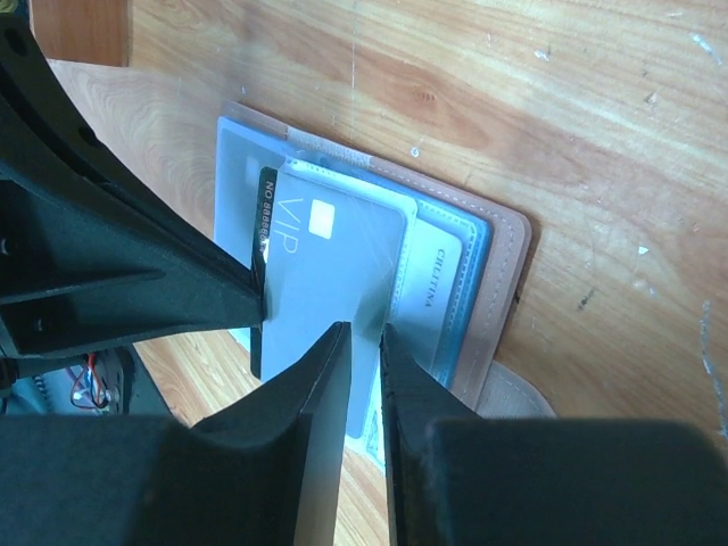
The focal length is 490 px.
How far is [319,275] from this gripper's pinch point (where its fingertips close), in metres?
0.029

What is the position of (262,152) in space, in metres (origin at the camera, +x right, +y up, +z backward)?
(-0.038, 0.045, -0.184)

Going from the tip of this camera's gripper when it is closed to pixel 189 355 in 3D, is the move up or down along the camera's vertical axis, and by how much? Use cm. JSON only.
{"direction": "down", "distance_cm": 3.2}

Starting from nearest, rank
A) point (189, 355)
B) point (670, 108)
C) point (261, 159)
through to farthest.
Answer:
point (670, 108) → point (261, 159) → point (189, 355)

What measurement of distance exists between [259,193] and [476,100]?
84 millimetres

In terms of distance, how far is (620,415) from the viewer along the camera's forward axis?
110mm

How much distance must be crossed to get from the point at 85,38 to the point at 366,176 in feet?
0.786

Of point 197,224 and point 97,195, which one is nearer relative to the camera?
point 97,195

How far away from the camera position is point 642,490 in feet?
0.097

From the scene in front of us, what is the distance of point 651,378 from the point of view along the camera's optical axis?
10.4cm

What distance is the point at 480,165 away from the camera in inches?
5.05

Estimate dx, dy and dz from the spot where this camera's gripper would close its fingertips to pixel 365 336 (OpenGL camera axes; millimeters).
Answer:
(1, -2, -11)

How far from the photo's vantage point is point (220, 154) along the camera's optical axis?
0.688 ft

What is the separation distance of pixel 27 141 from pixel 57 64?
37.2 cm

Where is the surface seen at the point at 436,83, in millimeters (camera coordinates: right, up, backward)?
(20, 53, -135)

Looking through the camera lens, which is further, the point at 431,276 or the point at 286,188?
the point at 286,188

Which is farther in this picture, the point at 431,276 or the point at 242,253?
the point at 242,253

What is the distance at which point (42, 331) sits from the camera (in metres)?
0.168

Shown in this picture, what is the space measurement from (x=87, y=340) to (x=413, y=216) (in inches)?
4.68

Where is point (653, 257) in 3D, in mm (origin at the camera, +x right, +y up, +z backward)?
(61, 3, -100)

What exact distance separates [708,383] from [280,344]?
5.44 inches

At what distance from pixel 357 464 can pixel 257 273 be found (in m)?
0.083

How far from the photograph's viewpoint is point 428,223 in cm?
13.5

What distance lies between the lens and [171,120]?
0.900 ft

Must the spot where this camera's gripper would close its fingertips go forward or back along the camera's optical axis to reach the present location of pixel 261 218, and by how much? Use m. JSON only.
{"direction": "forward", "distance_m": 0.029}

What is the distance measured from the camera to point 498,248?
5.00 inches

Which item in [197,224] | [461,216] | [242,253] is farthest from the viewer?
[197,224]
